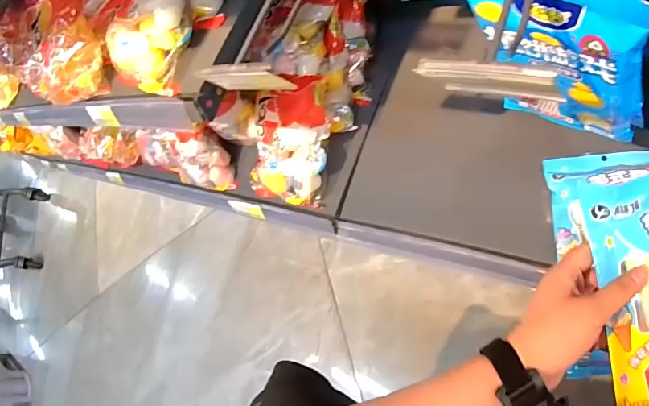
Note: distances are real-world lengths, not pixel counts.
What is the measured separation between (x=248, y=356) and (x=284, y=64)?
0.60m

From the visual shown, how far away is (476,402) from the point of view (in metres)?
0.32

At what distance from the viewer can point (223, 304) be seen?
1.09m

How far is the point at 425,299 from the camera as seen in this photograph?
2.708 feet

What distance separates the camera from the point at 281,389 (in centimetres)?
42.8

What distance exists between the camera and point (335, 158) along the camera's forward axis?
771mm

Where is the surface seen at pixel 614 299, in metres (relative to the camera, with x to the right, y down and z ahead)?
(0.220, 0.068, 0.324)

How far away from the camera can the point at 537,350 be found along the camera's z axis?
328 millimetres

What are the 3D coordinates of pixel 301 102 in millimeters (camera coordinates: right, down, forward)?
(-36, -146, 707)

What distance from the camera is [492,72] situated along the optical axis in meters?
0.26

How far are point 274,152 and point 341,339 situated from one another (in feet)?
1.21

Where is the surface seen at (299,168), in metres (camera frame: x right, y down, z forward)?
(-0.038, -0.052, 0.742)

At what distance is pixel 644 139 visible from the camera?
51.8 cm

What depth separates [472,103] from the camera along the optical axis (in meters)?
0.66
